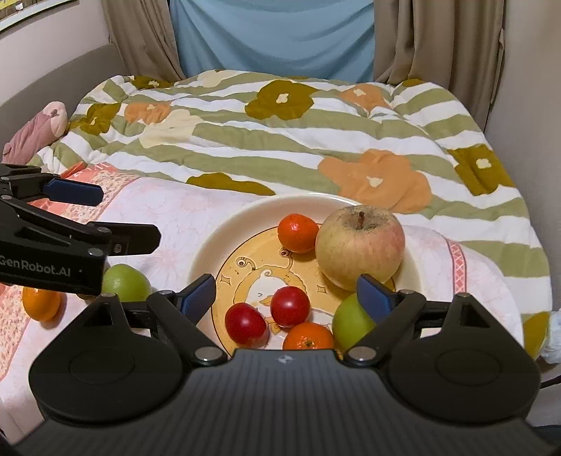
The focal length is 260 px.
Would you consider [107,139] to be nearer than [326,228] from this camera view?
No

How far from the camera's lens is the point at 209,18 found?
112.1cm

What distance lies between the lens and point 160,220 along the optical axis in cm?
29.4

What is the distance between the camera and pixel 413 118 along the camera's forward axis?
2.673ft

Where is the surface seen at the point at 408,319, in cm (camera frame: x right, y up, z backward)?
(4.0, -3.3, -7.2)

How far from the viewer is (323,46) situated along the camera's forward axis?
3.725ft

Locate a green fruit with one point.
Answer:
(128, 282)

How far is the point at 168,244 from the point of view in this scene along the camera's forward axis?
268 mm

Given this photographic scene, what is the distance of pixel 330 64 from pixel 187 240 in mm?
1292

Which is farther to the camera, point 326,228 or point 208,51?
point 208,51

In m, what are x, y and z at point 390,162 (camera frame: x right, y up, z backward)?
(0.269, 0.140, -0.617)

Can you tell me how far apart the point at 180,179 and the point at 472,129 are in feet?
3.101

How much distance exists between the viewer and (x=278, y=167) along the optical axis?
0.628 m

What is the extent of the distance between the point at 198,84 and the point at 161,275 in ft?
3.785

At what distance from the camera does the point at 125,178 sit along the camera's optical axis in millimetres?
368

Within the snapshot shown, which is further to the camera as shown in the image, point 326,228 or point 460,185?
point 460,185

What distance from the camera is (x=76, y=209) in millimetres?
322

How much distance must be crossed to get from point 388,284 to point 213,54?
157.1cm
